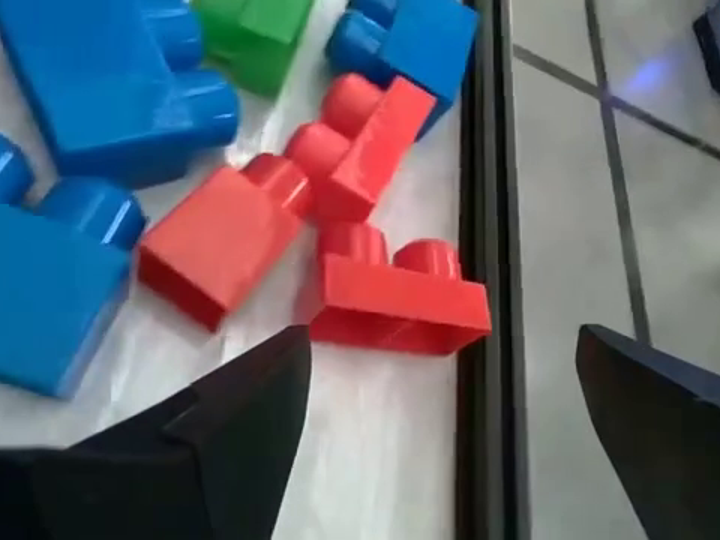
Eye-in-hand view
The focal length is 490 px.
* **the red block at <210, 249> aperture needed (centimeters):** 3.3
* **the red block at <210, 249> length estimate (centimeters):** 6.2
